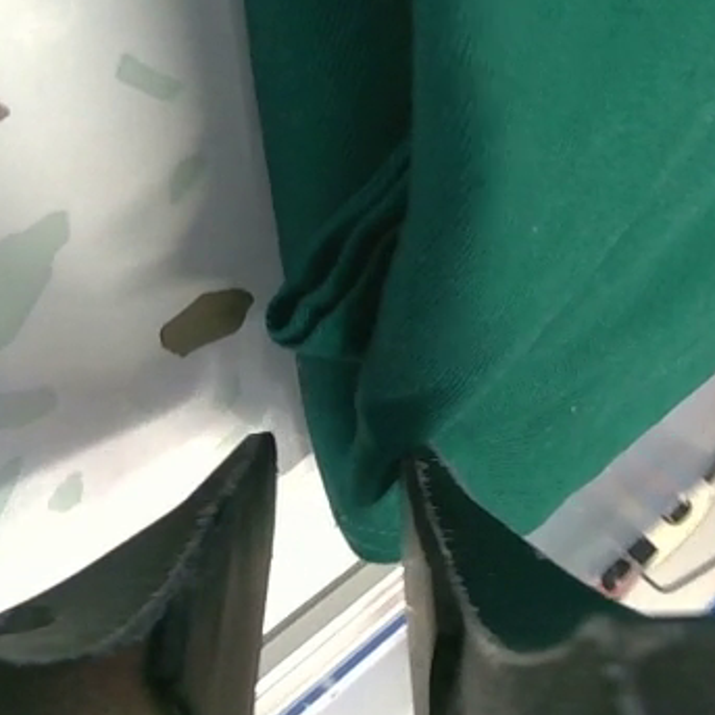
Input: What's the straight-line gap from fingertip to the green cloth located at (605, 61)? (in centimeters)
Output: 7.9
